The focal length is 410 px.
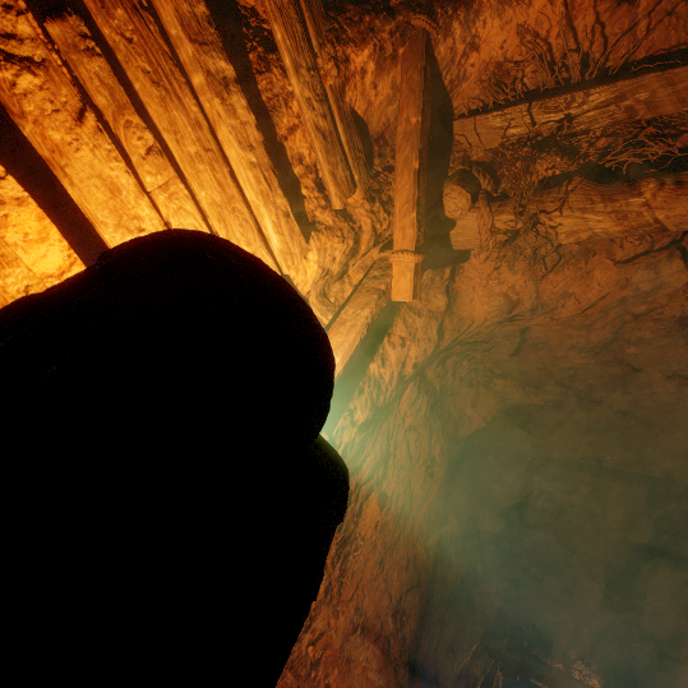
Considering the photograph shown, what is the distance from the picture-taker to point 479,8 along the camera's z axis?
9.11 ft

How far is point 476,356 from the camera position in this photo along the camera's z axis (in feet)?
17.7

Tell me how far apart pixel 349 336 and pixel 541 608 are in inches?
347

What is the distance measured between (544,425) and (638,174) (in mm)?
3710

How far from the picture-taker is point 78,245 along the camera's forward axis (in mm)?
1757

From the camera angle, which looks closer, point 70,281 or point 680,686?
point 70,281

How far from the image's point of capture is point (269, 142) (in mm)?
2405

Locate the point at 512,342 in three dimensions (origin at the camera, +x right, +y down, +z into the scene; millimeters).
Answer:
(2013, -13, 5053)

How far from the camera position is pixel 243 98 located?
2.00m

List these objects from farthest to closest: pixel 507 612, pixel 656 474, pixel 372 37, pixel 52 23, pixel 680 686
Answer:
pixel 507 612
pixel 680 686
pixel 656 474
pixel 372 37
pixel 52 23

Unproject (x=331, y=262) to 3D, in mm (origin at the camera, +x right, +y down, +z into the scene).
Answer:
(-97, -567, 2842)

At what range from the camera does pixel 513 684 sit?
9.58m

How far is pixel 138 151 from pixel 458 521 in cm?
744

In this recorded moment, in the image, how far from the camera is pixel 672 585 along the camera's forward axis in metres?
6.62

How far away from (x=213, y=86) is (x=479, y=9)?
2.04 metres

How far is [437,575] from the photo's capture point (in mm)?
5998

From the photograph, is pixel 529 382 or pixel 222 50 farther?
pixel 529 382

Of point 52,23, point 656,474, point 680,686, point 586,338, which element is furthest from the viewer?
point 680,686

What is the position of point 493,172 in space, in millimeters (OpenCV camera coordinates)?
(1230, -1421, 3489)

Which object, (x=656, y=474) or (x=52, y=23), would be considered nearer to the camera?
(x=52, y=23)

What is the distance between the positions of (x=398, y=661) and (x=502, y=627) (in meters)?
5.81

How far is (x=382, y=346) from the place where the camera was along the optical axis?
12.6 feet

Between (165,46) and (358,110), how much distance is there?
1.57 meters
